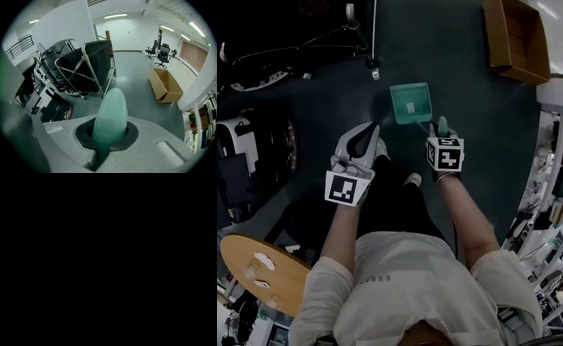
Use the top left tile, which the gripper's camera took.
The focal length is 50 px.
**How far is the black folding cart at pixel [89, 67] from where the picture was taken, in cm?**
It's 37.7 cm away.

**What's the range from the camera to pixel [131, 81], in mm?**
Close to 1065 mm.

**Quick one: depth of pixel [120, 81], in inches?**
43.3 in, roughly.

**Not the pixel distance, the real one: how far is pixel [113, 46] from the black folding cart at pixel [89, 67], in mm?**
It comes to 3719 mm.

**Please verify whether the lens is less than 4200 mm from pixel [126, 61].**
Yes

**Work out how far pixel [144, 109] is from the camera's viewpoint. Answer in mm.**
Estimated at 649 mm.

